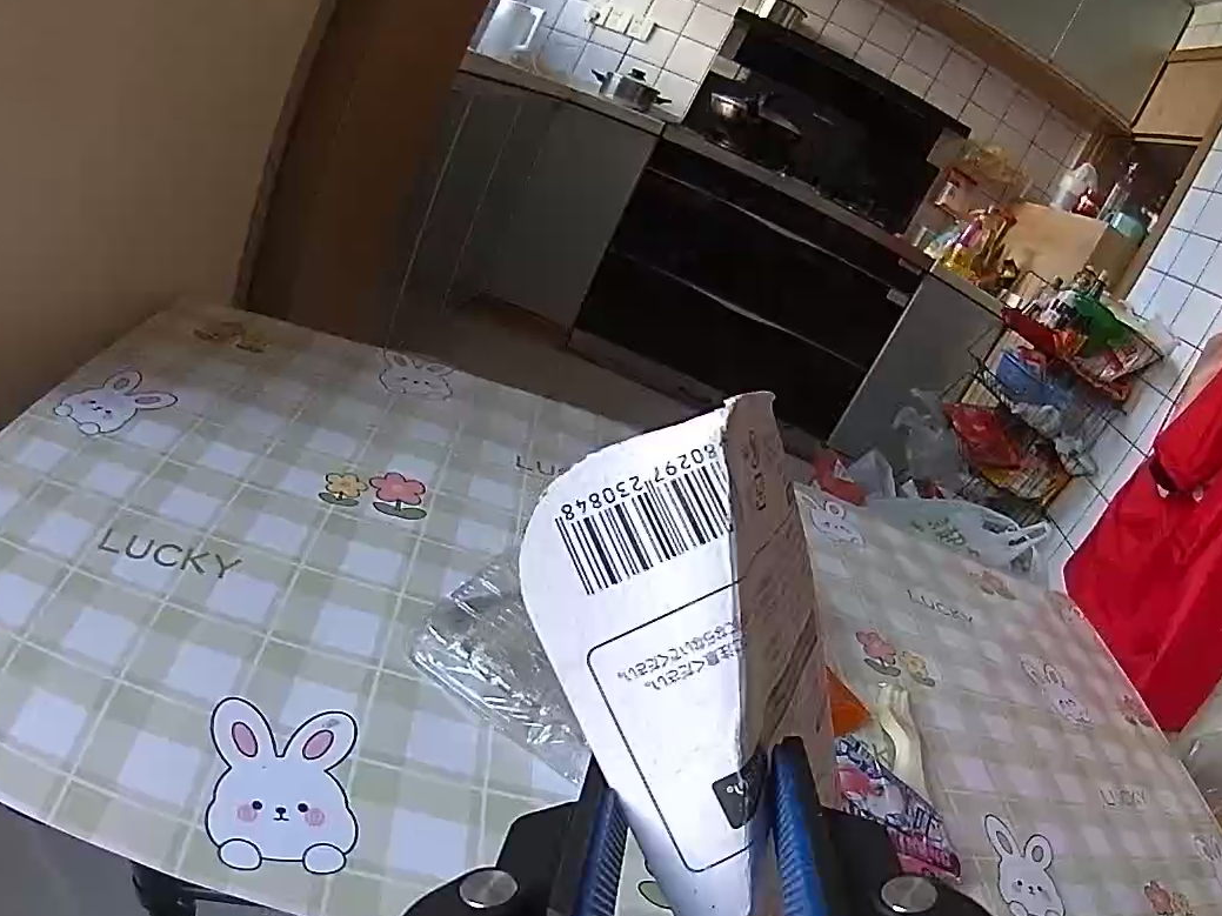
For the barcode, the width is 1.1 centimeters.
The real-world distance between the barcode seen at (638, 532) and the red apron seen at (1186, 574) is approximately 110.6 centimeters.
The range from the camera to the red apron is 91.7 centimeters.
